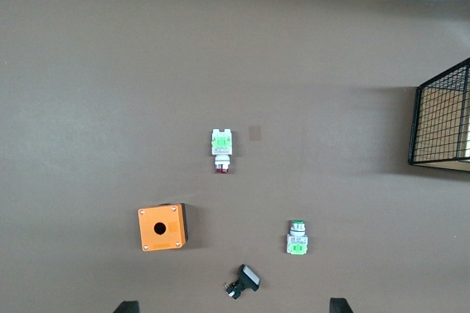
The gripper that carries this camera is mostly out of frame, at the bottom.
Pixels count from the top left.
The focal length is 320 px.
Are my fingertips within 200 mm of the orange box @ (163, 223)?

no

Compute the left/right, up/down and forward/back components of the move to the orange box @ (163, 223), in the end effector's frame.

157 mm to the left; 41 mm down; 407 mm forward

